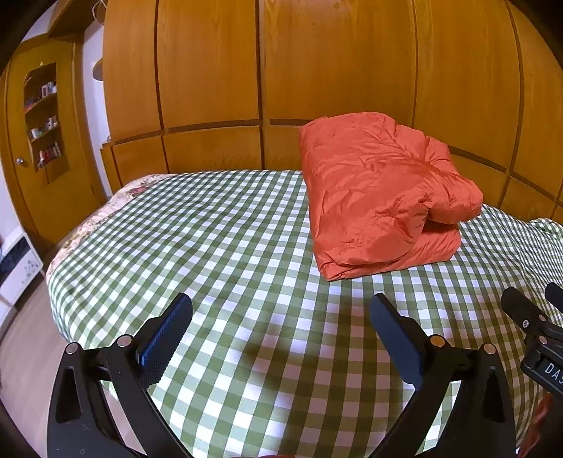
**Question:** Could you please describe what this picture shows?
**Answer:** A robot's black grippers reach over a bed with a checked cover, on which a crumpled piece of fabric rests in front of wooden panels.

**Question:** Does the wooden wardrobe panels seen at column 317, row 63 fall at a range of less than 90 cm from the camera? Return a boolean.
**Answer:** true

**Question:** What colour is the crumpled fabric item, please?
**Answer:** Red-orange

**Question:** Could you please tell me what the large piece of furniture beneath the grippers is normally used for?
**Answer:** It is normally used for sleeping or resting.

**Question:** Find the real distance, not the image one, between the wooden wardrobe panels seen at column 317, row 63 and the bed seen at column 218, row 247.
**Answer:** 44.2 cm

